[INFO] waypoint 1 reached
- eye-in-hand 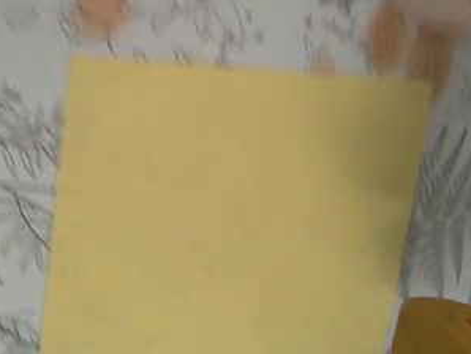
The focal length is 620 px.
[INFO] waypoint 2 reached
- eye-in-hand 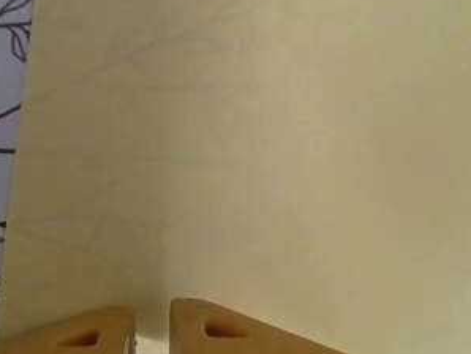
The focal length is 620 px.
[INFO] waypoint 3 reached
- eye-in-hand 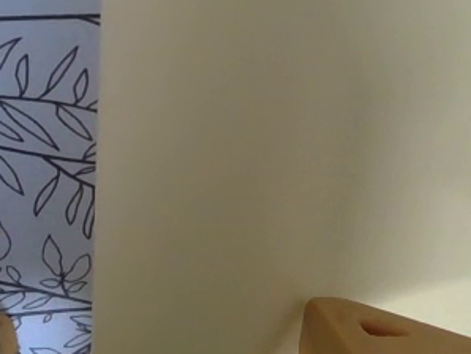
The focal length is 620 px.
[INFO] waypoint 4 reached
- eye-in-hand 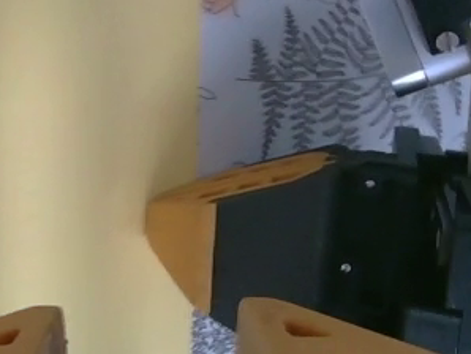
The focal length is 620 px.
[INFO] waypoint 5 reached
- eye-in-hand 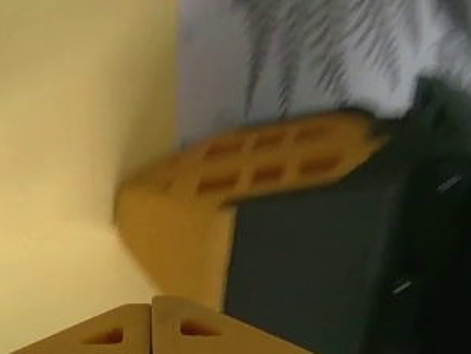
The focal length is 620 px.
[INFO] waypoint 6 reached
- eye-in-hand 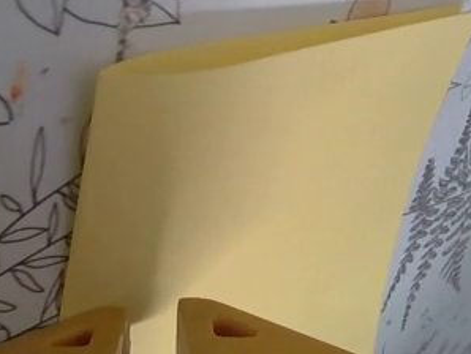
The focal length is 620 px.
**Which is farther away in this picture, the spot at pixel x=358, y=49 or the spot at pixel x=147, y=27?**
The spot at pixel x=358, y=49.

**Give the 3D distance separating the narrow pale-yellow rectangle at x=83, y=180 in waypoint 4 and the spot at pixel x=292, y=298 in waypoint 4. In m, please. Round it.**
0.07 m.

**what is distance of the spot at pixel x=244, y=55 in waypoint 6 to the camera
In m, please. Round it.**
0.09 m.

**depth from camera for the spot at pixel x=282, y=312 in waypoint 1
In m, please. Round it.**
0.26 m.

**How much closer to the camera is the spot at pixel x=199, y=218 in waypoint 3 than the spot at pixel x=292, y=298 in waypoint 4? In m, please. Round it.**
0.10 m.

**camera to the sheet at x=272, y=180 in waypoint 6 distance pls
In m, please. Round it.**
0.11 m.

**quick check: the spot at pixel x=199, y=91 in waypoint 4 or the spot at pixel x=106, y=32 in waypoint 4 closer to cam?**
The spot at pixel x=106, y=32 in waypoint 4.

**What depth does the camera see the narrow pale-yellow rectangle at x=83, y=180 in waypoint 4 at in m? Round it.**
0.20 m.

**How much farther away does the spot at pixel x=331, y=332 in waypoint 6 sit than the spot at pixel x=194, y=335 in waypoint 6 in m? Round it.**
0.08 m.

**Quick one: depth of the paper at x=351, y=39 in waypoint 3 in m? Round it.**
0.08 m.

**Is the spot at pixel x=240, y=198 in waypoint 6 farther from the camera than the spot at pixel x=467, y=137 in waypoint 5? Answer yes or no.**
No.

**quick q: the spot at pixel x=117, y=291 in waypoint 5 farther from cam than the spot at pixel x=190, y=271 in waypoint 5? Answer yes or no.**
Yes.

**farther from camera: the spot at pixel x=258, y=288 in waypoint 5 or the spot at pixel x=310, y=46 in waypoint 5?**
The spot at pixel x=310, y=46 in waypoint 5.

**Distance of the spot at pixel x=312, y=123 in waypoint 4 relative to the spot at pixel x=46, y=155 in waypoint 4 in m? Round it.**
0.12 m.

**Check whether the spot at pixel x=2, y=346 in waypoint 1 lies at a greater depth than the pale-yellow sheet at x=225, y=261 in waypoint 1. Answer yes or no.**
No.

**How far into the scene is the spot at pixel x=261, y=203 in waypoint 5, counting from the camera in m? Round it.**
0.13 m.

